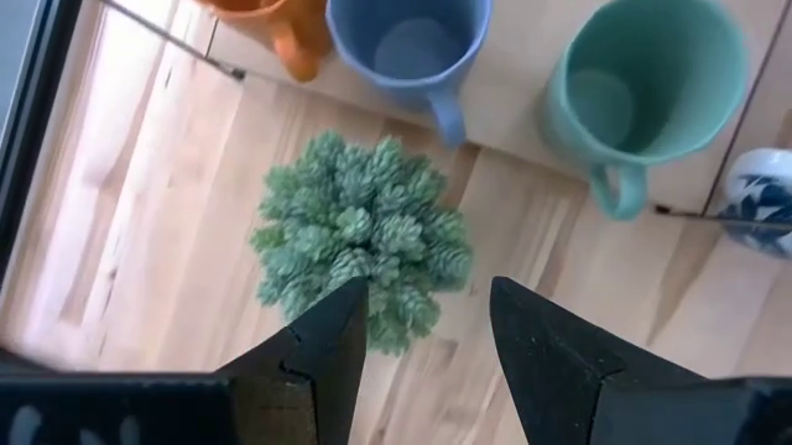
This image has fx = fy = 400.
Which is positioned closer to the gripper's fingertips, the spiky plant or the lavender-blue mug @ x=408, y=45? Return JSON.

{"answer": "spiky plant"}

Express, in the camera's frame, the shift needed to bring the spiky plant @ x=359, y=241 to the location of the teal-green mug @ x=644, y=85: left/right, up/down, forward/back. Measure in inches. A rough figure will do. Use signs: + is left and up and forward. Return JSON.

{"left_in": -7, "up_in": 4, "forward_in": 1}

